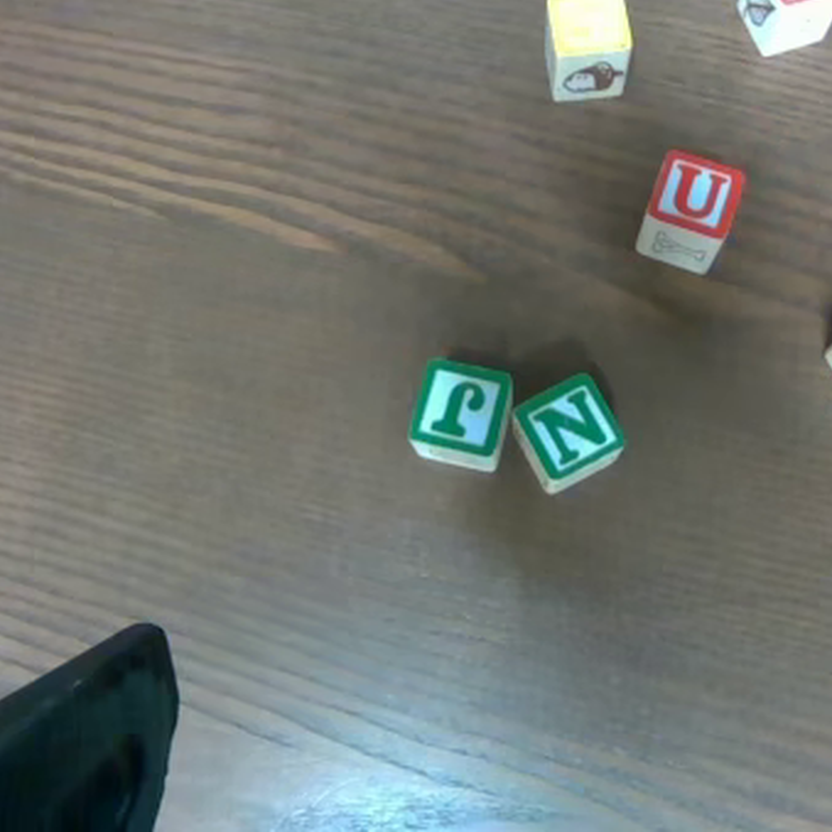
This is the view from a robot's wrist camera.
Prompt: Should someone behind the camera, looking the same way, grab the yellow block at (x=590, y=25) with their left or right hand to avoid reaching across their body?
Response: right

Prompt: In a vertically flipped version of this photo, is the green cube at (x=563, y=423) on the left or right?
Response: right

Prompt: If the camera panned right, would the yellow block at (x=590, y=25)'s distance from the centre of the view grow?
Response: no

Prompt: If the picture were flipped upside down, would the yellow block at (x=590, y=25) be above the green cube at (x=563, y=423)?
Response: no

